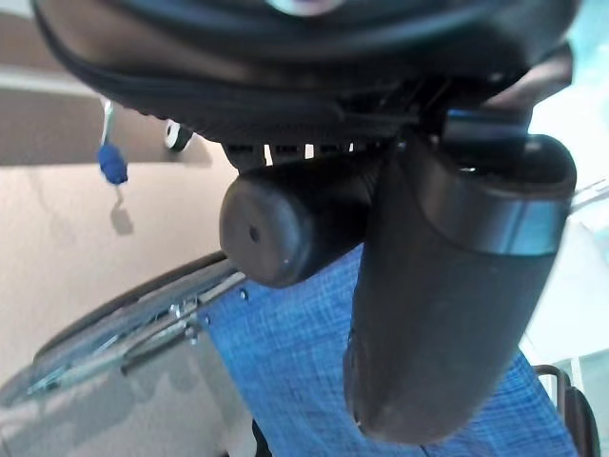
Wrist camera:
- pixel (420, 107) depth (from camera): 6.1 cm
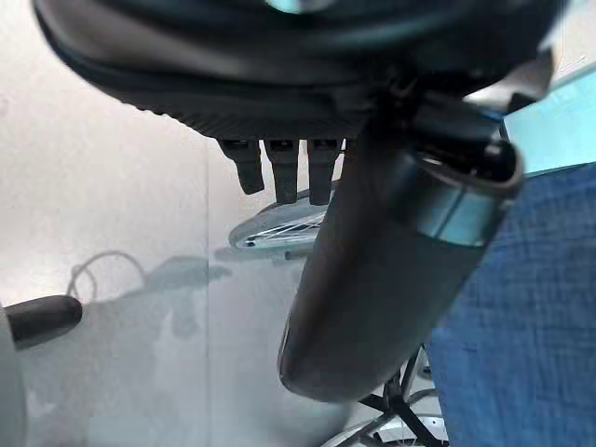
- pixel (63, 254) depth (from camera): 50.3 cm
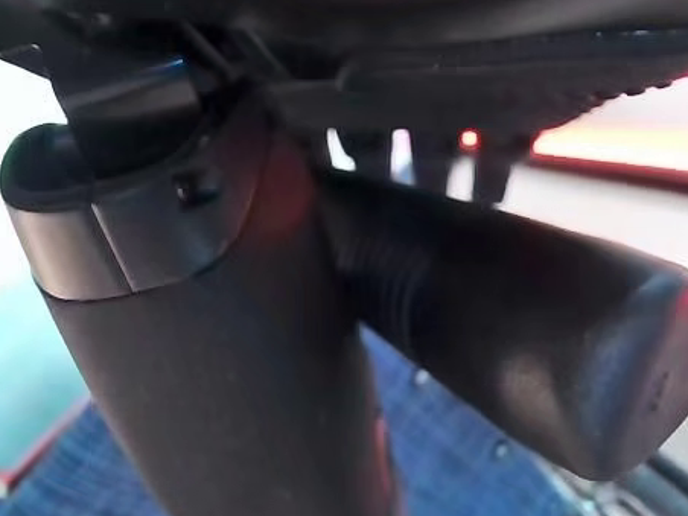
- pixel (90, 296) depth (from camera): 5.9 cm
